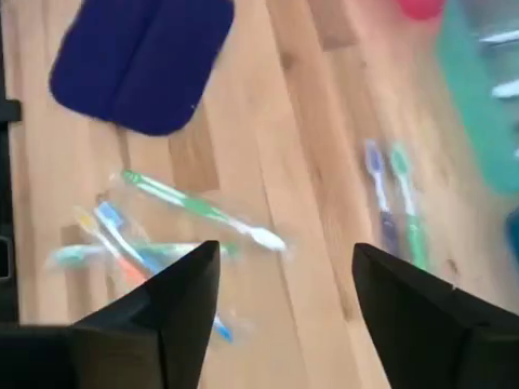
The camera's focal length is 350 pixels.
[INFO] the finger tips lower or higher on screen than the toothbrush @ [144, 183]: lower
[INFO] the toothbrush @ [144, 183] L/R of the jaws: left
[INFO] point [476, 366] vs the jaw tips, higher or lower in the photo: lower
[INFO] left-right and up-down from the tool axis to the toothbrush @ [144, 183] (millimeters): left by 124 and down by 59
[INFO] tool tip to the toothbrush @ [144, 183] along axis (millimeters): 246
